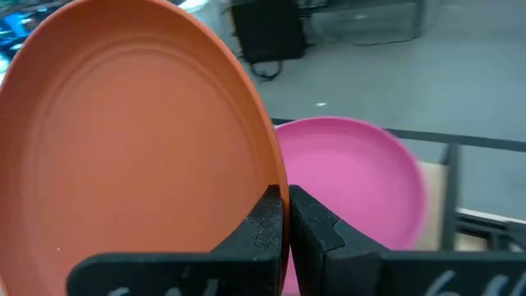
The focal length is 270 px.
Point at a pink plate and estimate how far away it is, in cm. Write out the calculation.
Position in the image: (349, 163)
Edge pixels: (287, 123), (425, 216)
Span in the image = sqrt((425 - 287)^2 + (216 - 123)^2) = 166 px
Physical span: about 16.7 cm
Distance from the camera = focal length * physical span / span in the image = 270 * 16.7 / 166 = 27.2 cm
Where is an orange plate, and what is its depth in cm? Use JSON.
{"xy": [141, 164], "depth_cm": 15.1}
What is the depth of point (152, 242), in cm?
14.8
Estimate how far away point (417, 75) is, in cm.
187.4
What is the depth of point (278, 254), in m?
0.059
